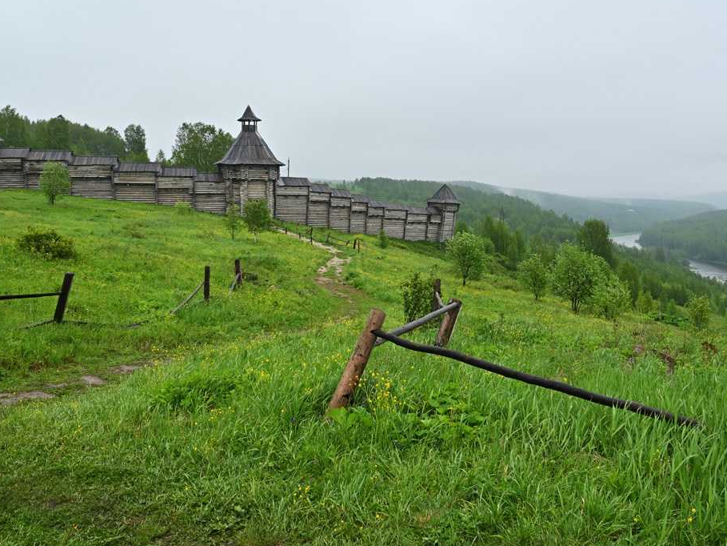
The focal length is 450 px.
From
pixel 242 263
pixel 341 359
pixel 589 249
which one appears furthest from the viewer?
pixel 589 249

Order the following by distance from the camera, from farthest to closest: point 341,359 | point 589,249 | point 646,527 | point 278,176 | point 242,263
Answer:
1. point 589,249
2. point 278,176
3. point 242,263
4. point 341,359
5. point 646,527

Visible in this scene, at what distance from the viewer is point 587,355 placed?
831cm

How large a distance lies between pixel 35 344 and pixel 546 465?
393 inches

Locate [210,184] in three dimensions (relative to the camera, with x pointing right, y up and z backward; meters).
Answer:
(-17.17, 10.03, -50.95)

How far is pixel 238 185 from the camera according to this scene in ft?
164

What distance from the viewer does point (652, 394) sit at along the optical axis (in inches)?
201

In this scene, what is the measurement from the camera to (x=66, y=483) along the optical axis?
14.1 ft

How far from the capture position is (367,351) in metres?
5.19

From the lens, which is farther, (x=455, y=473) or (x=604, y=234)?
(x=604, y=234)

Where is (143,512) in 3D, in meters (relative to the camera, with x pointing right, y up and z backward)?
(-1.87, -2.04, -3.97)

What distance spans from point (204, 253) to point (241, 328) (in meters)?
10.9

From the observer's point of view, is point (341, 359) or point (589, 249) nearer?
point (341, 359)

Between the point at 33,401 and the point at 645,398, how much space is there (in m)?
8.78

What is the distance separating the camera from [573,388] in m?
3.99

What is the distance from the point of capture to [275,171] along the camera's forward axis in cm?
5147

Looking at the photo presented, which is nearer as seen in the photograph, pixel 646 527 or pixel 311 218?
pixel 646 527

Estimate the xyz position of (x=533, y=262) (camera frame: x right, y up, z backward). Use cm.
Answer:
(1297, 84, -3355)

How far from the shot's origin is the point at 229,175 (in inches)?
1971

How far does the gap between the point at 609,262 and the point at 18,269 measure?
7696cm

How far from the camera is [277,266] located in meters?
21.8

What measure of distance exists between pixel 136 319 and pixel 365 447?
9943 millimetres

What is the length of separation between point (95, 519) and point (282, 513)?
1.53 m
